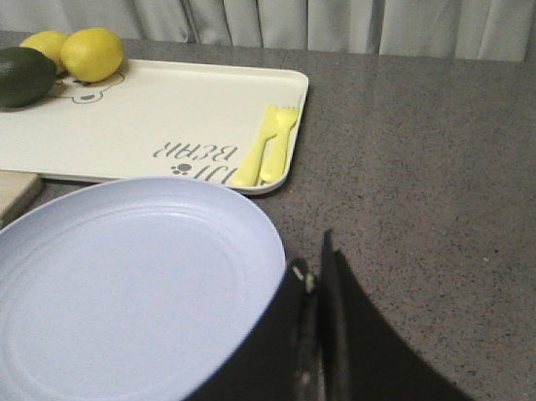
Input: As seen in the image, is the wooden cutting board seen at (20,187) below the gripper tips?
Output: No
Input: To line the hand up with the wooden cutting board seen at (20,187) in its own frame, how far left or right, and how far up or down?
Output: Left by 26.2 cm and down by 10.2 cm
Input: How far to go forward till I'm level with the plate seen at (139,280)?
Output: 21.3 cm
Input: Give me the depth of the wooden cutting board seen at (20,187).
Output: 43.2 cm
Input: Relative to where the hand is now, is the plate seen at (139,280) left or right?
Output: Left
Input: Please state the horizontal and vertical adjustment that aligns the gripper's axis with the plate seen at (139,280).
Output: Left by 13.3 cm and down by 14.2 cm
